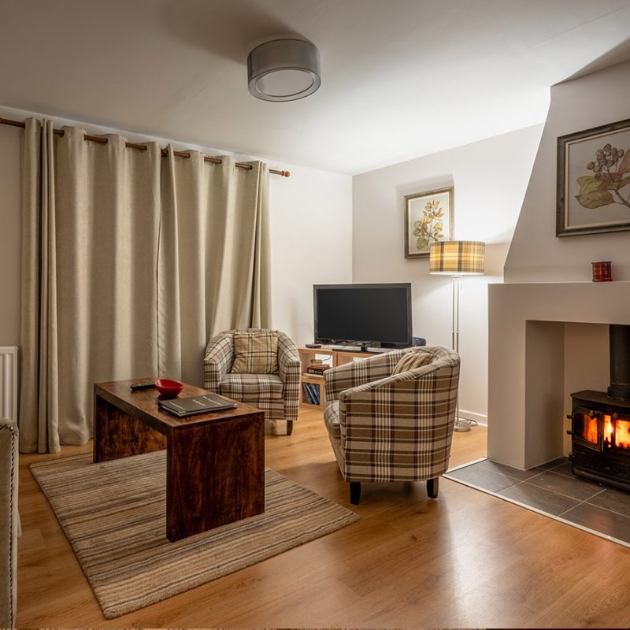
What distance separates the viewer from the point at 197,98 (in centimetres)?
320

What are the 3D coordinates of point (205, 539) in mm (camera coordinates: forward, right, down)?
(2186, -487, 994)

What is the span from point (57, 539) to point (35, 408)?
1.50 metres

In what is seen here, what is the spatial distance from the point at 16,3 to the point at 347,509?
280cm

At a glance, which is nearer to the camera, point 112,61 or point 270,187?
point 112,61

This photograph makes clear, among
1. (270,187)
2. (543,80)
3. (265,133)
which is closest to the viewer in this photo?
(543,80)

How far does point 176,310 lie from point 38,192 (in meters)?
1.27

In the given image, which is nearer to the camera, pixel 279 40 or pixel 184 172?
pixel 279 40

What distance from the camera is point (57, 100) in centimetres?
324

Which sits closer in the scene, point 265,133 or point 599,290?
point 599,290

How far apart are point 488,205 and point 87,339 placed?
3.33 m

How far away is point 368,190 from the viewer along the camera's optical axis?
5.13 metres

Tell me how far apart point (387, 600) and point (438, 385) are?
1047 mm

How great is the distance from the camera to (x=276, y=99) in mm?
2893

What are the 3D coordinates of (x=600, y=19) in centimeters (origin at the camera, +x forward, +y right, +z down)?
(229, 132, -137)

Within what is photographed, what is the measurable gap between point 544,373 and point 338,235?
108 inches

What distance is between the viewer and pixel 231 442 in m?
2.31

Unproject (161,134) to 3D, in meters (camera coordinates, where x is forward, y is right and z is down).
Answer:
(3.95, -1.23, -1.45)

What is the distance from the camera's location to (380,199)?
500 centimetres

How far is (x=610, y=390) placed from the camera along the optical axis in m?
2.81

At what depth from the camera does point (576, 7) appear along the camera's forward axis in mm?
2197

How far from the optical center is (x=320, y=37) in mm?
2445

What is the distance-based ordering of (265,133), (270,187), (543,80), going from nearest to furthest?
(543,80), (265,133), (270,187)
